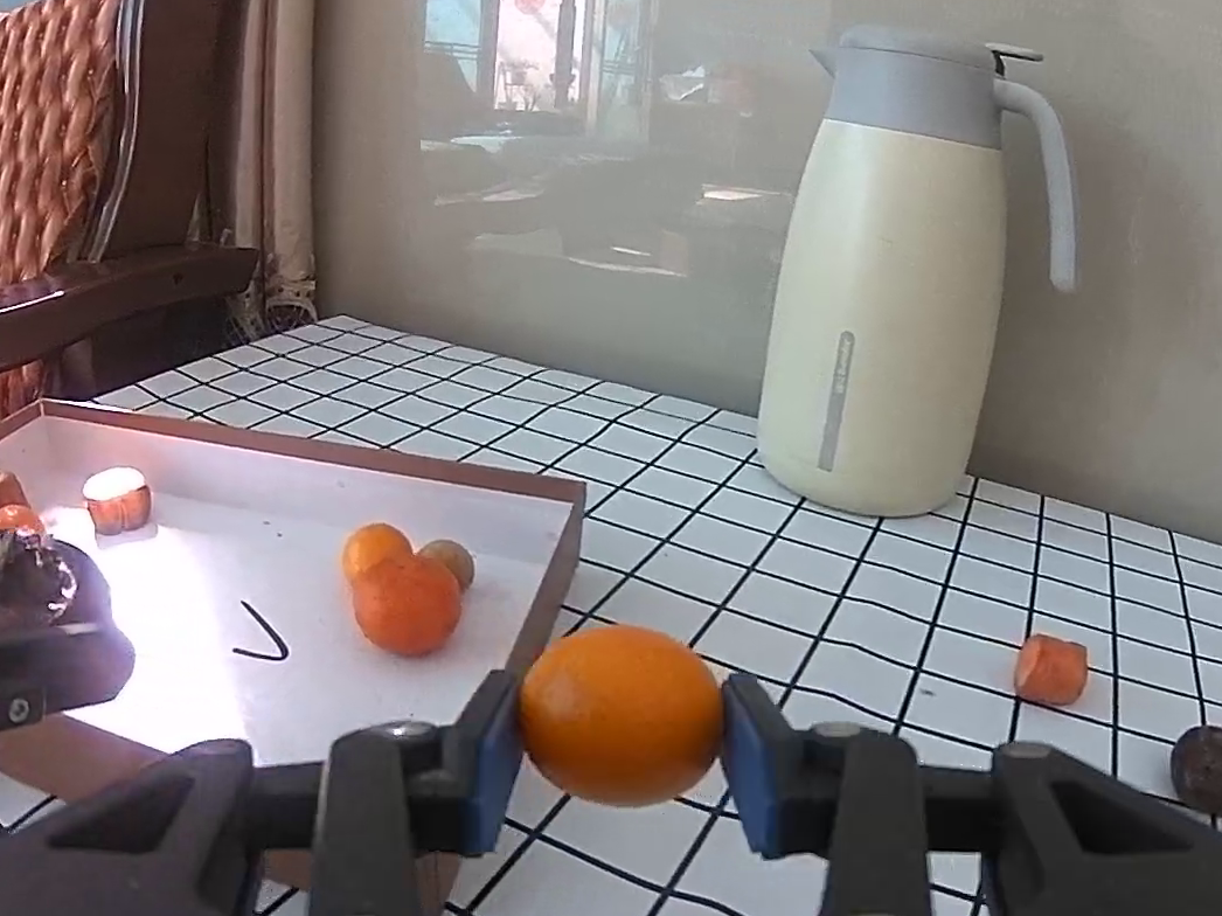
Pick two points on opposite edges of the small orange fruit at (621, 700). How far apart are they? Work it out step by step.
Real size ~ 2.9 cm
Endpoints: (621, 625), (621, 805)
Size in pixels = 805 - 625 = 180 px
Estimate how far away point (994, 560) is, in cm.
45.7
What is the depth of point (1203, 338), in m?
0.48
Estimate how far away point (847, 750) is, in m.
0.09
